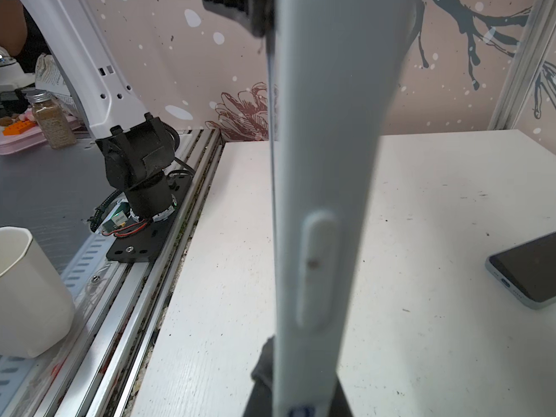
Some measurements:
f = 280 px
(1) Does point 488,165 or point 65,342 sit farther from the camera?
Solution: Point 488,165.
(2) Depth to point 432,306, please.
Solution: 33 centimetres.
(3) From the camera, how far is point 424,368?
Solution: 28 centimetres.
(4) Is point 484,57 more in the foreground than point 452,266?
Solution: No.
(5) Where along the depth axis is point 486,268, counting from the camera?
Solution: 36 centimetres.
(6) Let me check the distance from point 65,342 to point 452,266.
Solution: 47 centimetres.
